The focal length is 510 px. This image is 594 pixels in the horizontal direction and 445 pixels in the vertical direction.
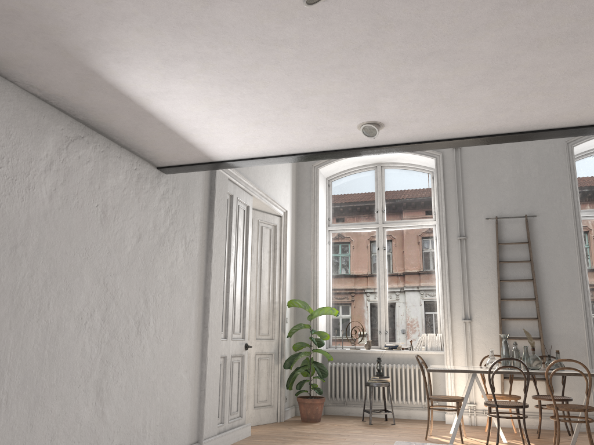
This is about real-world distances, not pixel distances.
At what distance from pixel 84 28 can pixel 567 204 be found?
260 inches

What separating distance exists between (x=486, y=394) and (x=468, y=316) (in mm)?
1145

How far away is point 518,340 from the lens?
6.83 meters

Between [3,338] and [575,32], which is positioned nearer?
[575,32]

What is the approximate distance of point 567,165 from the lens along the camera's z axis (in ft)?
23.3

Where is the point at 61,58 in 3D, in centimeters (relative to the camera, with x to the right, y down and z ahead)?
(-121, -87, 265)

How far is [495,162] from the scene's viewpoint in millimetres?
7415

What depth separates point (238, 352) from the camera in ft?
18.9

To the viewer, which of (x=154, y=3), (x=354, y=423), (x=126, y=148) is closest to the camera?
(x=154, y=3)

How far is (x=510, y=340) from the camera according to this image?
270 inches

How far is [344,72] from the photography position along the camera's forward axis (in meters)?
2.74

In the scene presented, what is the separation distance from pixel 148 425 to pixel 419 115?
3055 millimetres

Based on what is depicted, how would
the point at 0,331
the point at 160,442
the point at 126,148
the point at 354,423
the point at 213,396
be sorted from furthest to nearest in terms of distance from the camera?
the point at 354,423, the point at 213,396, the point at 160,442, the point at 126,148, the point at 0,331

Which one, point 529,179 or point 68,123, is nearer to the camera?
point 68,123

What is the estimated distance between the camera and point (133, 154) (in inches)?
157

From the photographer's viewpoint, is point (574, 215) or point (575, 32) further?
point (574, 215)

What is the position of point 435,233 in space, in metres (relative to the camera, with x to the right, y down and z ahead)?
(2.13, 0.10, 7.94)

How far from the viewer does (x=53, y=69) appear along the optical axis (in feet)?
9.03

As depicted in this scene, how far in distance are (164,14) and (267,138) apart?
1461mm

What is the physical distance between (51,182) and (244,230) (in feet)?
10.3

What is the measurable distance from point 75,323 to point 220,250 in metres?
2.22

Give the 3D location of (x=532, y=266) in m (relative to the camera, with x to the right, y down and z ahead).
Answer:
(3.16, 0.53, 6.88)

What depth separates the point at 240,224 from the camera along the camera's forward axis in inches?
238
